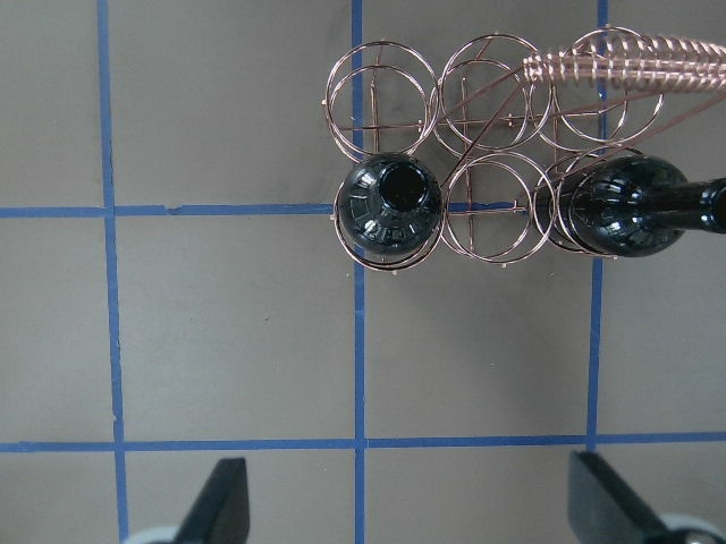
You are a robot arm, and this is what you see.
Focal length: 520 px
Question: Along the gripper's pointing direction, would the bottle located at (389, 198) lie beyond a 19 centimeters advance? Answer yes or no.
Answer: no

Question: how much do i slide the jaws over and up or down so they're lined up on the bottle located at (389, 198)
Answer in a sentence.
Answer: The move is 0.0 centimeters to the left and 8.6 centimeters up.

